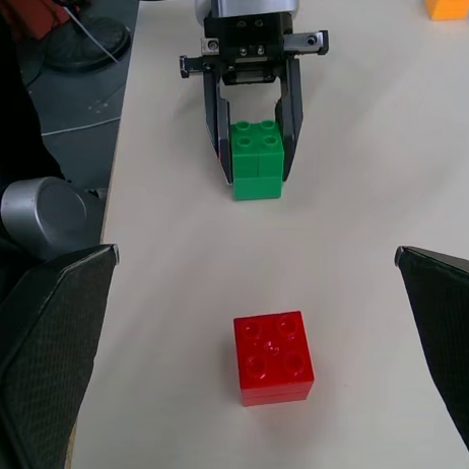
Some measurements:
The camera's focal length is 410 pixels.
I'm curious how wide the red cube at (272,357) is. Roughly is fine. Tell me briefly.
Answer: The red cube at (272,357) has a width of 3 centimeters.
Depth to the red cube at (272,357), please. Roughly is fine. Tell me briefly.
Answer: Along the camera's viewing axis, the red cube at (272,357) is 17 centimeters out.
